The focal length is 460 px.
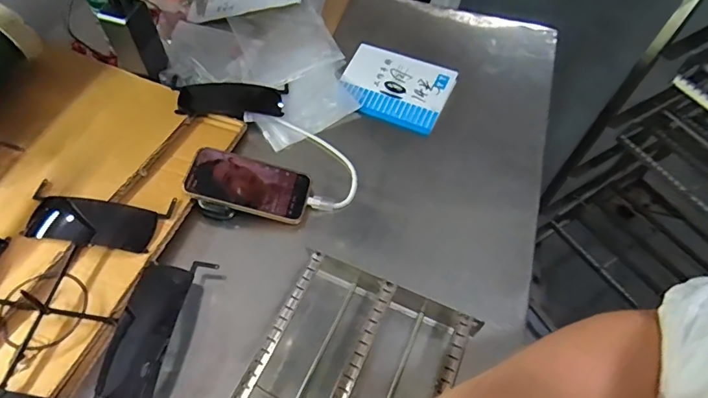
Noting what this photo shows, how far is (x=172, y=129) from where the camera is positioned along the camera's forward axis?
2.123 ft

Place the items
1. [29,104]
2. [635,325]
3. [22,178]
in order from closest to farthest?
[635,325], [22,178], [29,104]

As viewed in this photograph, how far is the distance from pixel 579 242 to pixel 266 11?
0.891 meters

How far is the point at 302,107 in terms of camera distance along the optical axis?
2.325ft

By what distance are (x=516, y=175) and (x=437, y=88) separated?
0.593ft

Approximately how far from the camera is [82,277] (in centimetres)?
53.1

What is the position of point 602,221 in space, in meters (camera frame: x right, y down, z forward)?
(0.610, 0.055, 1.116)

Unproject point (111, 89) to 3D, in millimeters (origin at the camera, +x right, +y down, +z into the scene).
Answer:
(-367, -165, 689)

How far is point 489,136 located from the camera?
75.3 cm

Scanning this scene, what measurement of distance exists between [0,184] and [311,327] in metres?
0.444

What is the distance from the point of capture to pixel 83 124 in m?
0.649

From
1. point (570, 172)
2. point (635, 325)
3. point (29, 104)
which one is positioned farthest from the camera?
point (570, 172)

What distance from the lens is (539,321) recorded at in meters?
1.264

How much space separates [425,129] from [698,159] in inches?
26.58

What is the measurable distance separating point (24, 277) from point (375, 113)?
0.505 meters

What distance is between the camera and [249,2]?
0.777 m

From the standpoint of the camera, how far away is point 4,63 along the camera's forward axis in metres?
0.646

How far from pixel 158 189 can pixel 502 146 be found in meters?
0.522

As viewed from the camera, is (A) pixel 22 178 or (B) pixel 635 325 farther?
(A) pixel 22 178

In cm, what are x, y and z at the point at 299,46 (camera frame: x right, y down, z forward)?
(-8.9, -25.2, 75.0)

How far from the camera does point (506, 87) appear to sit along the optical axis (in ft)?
2.512

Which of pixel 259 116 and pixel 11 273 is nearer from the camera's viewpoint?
pixel 11 273

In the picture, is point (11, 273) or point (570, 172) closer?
point (11, 273)
